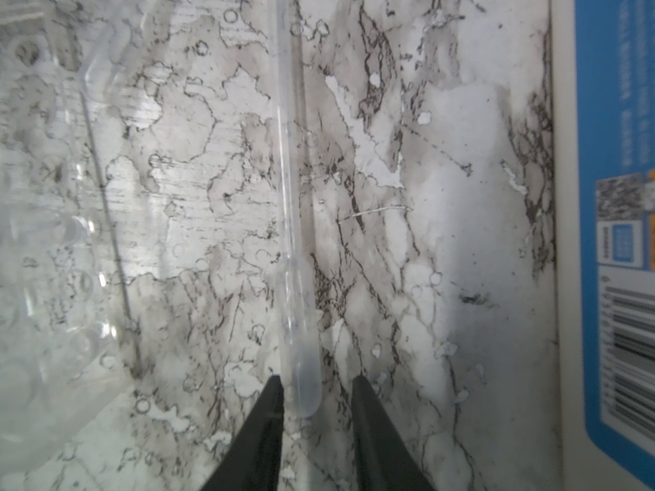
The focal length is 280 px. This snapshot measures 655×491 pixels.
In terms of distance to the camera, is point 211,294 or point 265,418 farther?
point 211,294

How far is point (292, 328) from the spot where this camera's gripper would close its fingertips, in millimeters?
23

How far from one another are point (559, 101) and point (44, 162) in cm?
19.6

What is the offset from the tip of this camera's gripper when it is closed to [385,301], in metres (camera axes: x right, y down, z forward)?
(0.027, -0.027, 0.014)

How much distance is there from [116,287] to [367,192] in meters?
0.100

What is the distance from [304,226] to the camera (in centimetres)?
10.5

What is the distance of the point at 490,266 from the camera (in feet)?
0.370

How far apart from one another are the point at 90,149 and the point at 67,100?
18mm

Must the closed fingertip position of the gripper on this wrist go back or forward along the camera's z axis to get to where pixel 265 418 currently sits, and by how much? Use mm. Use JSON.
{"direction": "back", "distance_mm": 22}

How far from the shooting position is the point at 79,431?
0.101m

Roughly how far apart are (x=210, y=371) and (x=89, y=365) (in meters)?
0.044

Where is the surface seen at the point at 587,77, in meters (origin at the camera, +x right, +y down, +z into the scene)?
(0.089, -0.054, 0.095)

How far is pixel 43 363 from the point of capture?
99 mm

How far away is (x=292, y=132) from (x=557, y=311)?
0.415 ft

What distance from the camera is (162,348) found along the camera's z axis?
0.102 meters

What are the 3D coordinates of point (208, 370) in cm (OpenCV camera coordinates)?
(-4.5, 4.4, 10.4)

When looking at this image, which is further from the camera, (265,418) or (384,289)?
(384,289)

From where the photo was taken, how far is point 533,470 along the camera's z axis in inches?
4.67

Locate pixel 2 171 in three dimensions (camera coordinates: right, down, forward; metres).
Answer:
(-0.117, -0.025, 0.094)

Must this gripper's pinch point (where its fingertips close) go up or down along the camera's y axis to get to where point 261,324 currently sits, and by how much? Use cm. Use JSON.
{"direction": "up", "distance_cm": 1.9}

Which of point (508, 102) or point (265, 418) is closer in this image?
point (265, 418)

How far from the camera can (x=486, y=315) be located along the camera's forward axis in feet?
0.373

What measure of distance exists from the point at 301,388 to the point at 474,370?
0.228 feet

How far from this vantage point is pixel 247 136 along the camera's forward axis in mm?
102

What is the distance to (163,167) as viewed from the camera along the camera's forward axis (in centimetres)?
9.9
